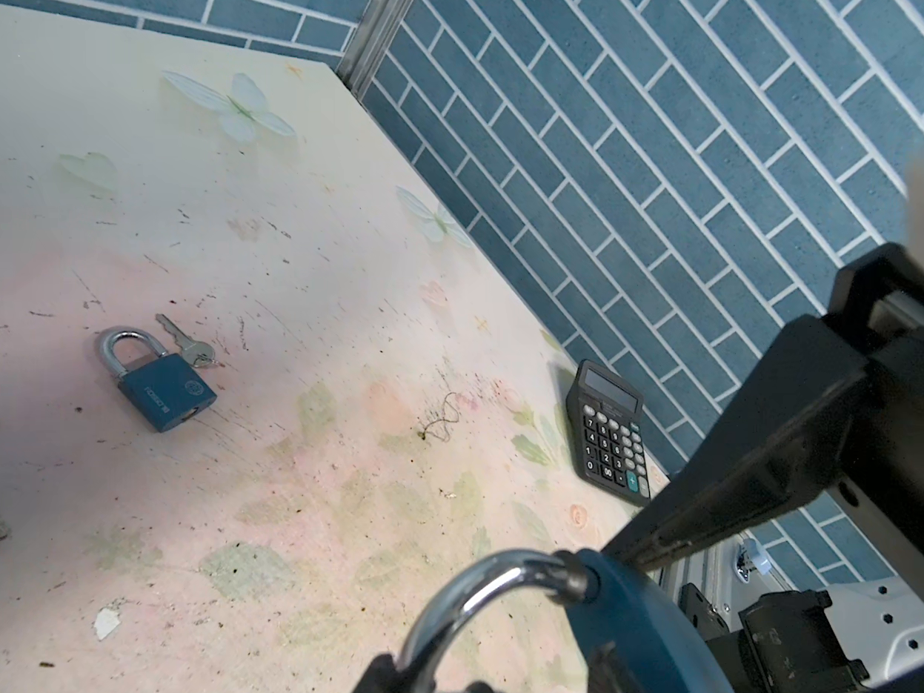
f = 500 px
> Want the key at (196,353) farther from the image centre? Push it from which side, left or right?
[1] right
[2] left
[1]
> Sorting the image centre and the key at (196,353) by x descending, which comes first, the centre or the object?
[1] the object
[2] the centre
[2]
